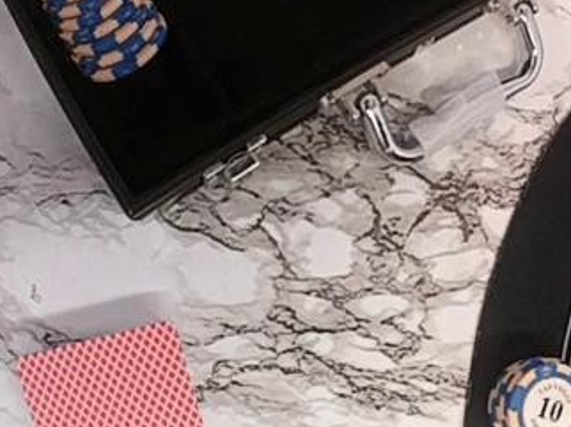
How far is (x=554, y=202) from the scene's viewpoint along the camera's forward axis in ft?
0.859

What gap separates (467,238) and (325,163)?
0.071 metres

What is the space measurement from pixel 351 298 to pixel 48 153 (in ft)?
0.464

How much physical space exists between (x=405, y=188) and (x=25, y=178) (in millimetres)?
163

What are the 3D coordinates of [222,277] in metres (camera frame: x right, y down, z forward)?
(-0.025, 0.026, 0.240)

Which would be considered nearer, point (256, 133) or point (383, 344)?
point (256, 133)

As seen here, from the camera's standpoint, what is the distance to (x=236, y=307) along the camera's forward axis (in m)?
0.239

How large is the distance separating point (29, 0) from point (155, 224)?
108 millimetres

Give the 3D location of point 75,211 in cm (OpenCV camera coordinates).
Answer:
(-8.7, -0.1, 23.8)

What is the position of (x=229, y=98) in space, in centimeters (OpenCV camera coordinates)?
(-2.2, -4.4, 22.8)

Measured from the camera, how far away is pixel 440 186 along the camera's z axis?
0.258 meters

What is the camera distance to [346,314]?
0.244m

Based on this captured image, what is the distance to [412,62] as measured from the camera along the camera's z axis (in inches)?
10.51

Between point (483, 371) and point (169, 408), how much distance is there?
132 mm

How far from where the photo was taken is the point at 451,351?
0.805ft

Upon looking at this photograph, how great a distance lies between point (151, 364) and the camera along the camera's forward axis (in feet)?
0.702

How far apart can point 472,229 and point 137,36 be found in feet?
0.536

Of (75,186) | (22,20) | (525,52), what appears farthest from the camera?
(525,52)

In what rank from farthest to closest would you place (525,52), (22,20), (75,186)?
1. (525,52)
2. (75,186)
3. (22,20)

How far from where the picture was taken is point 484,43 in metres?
0.274

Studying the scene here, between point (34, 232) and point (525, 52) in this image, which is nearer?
point (34, 232)

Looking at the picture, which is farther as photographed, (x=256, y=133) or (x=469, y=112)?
(x=469, y=112)

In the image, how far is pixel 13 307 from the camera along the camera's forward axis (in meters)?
0.228
